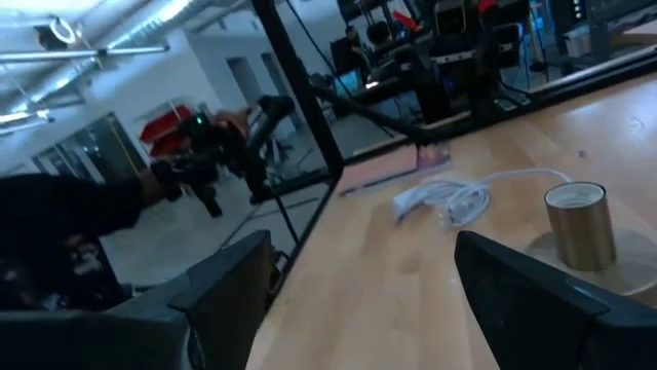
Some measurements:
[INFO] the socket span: 0.073 m
